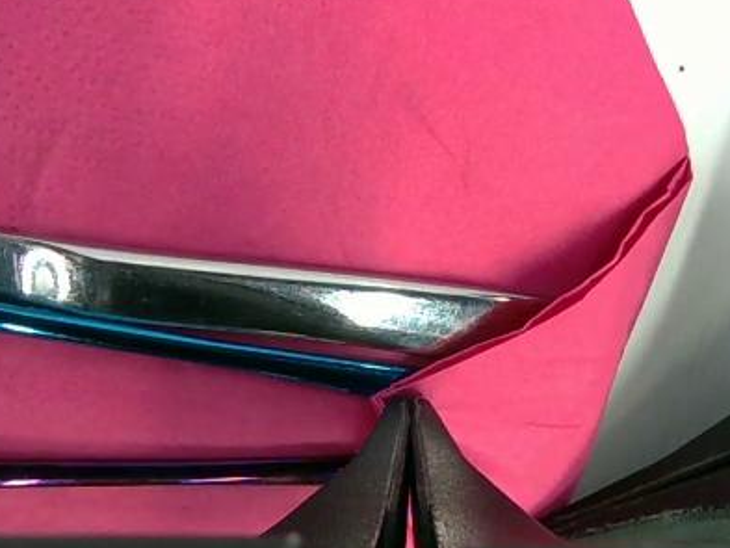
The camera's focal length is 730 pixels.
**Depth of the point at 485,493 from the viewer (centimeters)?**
Maybe 9.6 cm.

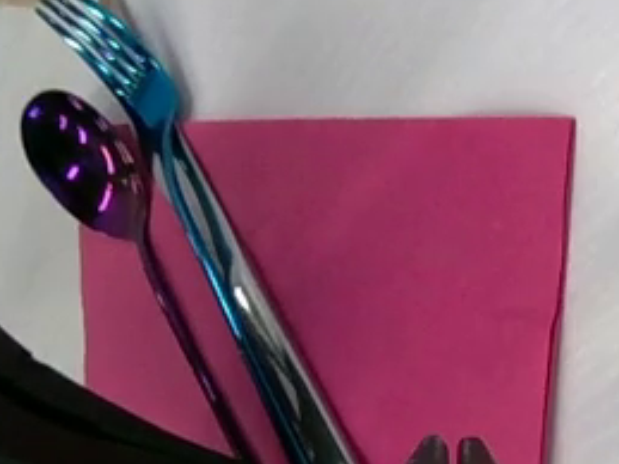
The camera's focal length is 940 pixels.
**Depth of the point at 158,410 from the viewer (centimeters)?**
Maybe 31.7 cm.

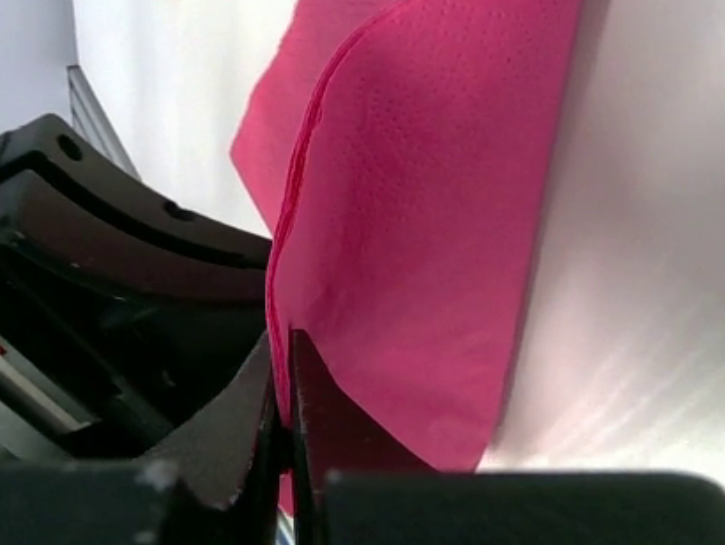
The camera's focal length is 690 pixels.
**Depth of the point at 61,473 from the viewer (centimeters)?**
Maybe 3.3 cm.

